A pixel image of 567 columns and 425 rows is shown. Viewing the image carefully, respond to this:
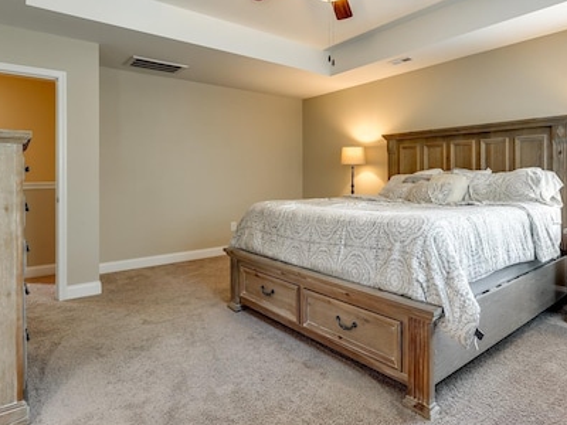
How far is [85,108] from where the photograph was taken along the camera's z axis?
3953 millimetres

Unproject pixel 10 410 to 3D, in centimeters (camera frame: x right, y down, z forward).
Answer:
(-118, 86, 203)

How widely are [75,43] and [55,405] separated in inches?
123

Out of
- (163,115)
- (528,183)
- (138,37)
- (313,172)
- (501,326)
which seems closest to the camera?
(501,326)

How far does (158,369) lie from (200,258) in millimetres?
3089

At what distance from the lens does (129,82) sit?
4.86 meters

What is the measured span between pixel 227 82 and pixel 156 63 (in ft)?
3.46

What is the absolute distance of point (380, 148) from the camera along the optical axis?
4.97m

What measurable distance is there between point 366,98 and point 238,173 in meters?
2.14

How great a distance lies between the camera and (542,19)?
275 cm

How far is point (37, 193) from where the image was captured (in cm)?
495

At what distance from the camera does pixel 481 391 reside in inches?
77.3

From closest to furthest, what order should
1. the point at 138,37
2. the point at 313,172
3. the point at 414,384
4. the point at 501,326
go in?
the point at 414,384
the point at 501,326
the point at 138,37
the point at 313,172

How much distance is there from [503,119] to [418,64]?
1.19 meters

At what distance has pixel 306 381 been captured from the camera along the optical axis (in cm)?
222

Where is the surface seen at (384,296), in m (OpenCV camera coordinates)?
(0.54, 0.43, 2.01)

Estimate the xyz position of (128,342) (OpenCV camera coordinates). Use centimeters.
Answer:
(-102, 86, 293)

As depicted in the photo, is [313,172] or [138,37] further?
[313,172]

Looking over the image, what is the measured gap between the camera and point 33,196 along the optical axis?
494 centimetres

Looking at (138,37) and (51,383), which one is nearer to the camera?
(51,383)

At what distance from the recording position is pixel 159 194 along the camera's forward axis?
523 centimetres

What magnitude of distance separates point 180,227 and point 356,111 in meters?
2.84

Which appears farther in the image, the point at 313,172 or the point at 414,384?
the point at 313,172
